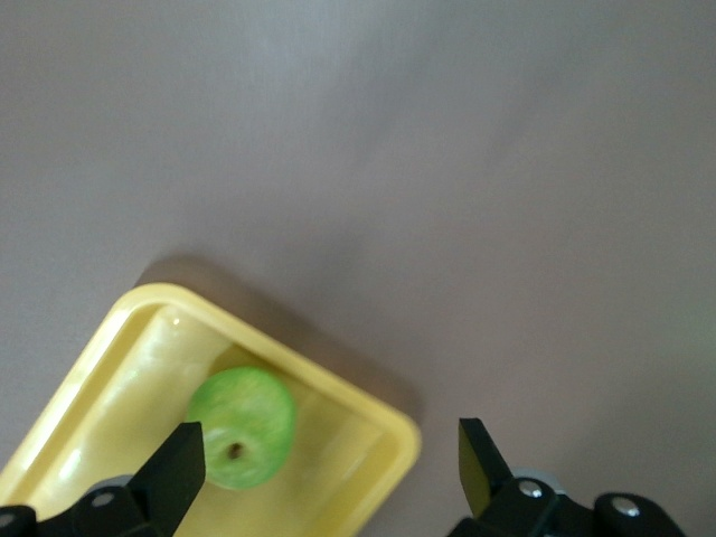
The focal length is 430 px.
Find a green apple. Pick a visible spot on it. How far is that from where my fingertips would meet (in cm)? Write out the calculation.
Where the fingertips would meet: pixel (332, 427), depth ≈ 16.4 cm
Green apple: pixel (244, 408), depth ≈ 28.3 cm
Forward = object depth - fingertip depth = 28.3 - 16.4 = 11.9 cm
Right of the fingertips ≈ -6.5 cm
Down from the fingertips ≈ 3.1 cm
Total distance = √(forward² + right² + down²) = √(11.9² + (-6.5)² + 3.1²) = 13.9 cm
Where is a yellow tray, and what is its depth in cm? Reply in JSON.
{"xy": [162, 340], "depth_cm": 32.1}
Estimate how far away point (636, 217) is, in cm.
36.3
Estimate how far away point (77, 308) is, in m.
0.311
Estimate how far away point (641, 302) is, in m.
0.388
